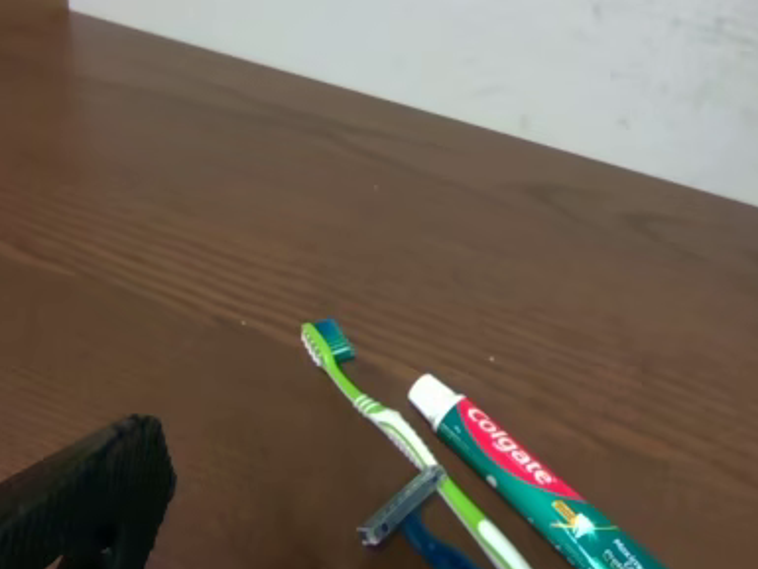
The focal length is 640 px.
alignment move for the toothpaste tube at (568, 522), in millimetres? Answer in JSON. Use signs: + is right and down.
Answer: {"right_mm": 45, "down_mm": 155}
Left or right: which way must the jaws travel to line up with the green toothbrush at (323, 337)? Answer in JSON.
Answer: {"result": "left"}
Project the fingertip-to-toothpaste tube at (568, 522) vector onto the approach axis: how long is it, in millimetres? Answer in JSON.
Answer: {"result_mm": 109}
